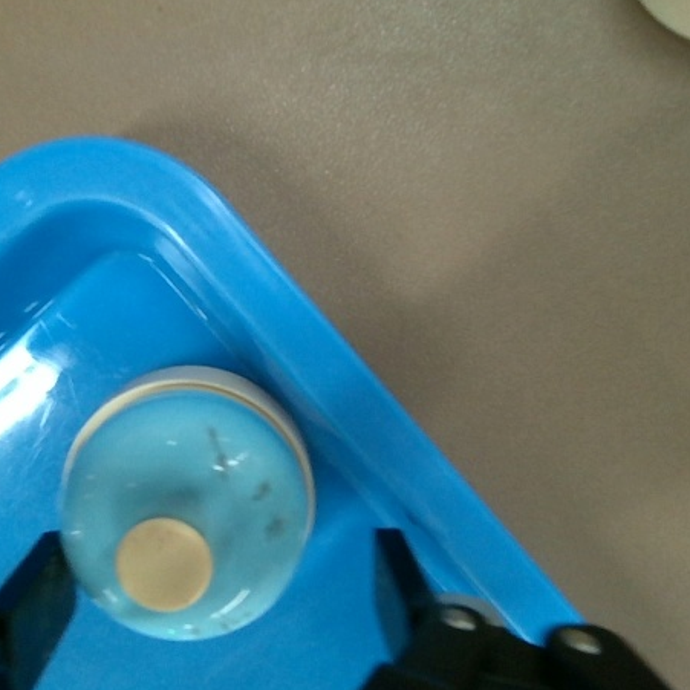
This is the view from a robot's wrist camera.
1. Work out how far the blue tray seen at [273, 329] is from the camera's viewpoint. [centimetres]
12.4 centimetres
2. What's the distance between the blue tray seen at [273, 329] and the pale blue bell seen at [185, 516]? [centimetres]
4.2 centimetres
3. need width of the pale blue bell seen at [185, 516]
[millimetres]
57 millimetres
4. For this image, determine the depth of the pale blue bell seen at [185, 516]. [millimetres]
121 millimetres
